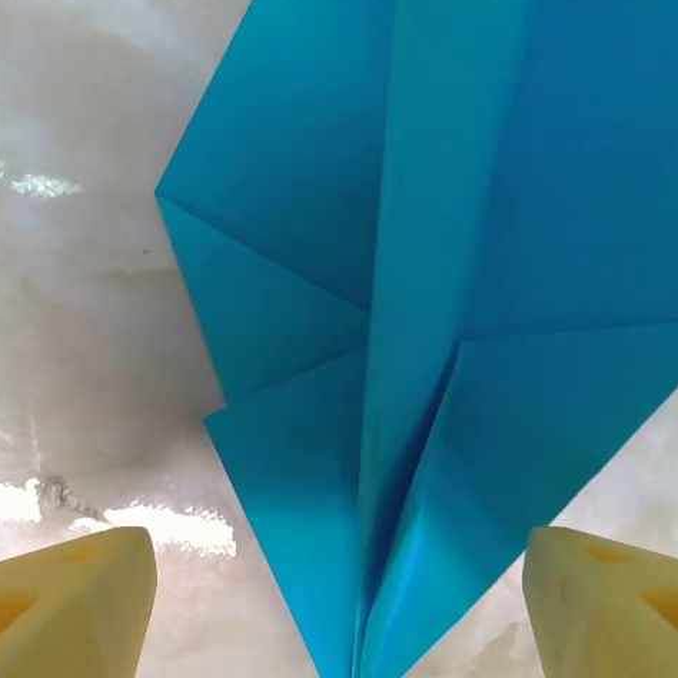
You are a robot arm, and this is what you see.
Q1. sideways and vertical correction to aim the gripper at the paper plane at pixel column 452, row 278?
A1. right by 0.9 inches, up by 1.3 inches

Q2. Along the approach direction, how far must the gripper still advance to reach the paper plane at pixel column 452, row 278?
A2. 1.8 inches

